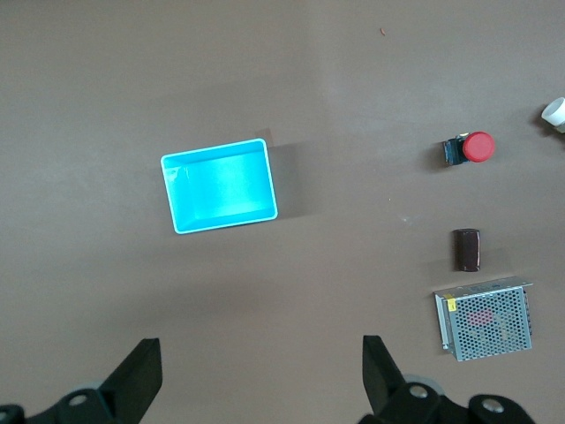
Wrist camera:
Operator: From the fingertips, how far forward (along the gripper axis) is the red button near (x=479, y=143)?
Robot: 0.283 m more.
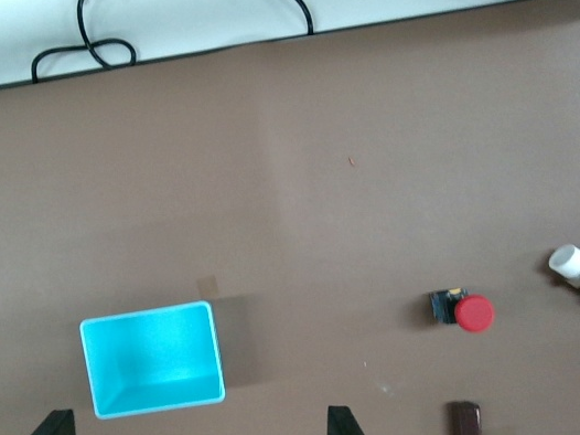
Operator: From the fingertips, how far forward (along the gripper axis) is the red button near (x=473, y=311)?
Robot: 0.274 m more.
